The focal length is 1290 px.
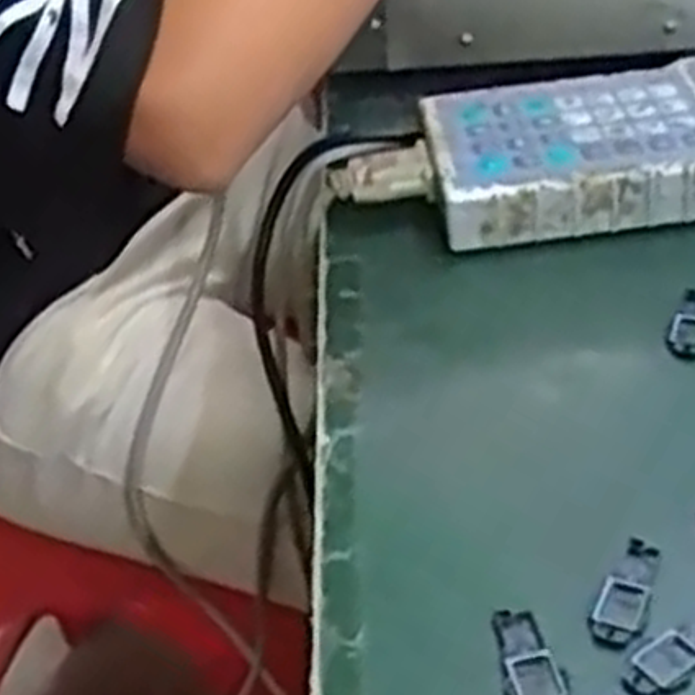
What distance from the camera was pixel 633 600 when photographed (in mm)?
379

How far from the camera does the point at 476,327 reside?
49.6 cm

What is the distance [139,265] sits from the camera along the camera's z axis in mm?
813

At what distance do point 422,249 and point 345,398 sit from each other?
0.103 meters

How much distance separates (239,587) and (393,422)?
296 mm

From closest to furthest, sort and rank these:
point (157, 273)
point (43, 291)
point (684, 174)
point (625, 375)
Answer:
1. point (625, 375)
2. point (684, 174)
3. point (43, 291)
4. point (157, 273)

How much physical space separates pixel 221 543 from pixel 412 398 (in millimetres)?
274

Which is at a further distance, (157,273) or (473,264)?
(157,273)

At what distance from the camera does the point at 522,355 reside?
483mm

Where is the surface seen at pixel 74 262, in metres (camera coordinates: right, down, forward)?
(-0.137, -0.043, 0.661)

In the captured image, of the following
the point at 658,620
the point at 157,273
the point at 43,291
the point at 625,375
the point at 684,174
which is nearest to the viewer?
the point at 658,620

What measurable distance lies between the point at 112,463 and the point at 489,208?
0.310m

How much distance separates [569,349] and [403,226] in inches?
4.19

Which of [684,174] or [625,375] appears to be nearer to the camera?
[625,375]

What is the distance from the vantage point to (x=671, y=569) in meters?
0.388

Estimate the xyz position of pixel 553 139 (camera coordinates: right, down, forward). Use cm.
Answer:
(8.8, -8.8, 54.3)

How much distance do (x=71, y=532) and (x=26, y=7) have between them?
366 mm

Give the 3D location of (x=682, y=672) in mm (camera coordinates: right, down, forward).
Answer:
(94, 91, 359)

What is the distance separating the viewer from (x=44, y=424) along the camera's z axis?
29.14 inches

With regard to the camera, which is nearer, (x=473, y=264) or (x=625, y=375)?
(x=625, y=375)

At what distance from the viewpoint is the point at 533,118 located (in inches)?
22.01

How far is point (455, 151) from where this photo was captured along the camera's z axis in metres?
0.543

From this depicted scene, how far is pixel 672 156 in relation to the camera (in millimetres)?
521
